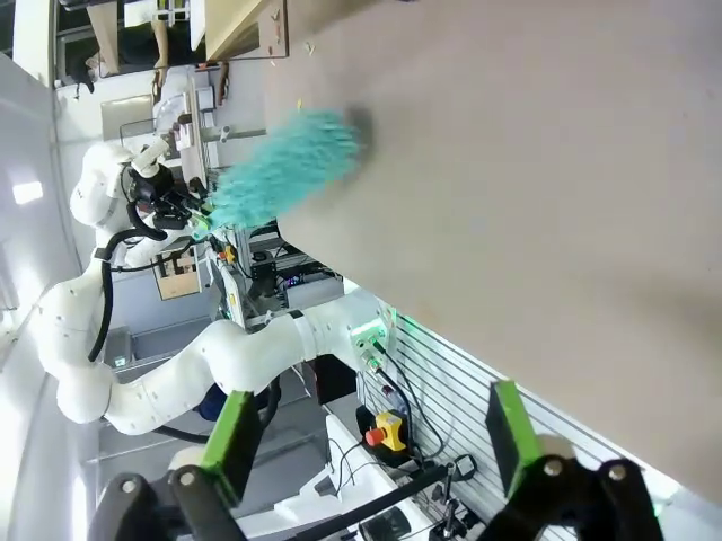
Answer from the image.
the point at (x=70, y=94) z-depth (centimetres):
428.6
the point at (x=287, y=414) z-depth (centimetres):
386.7
the point at (x=422, y=156) z-depth (centimetres):
45.0
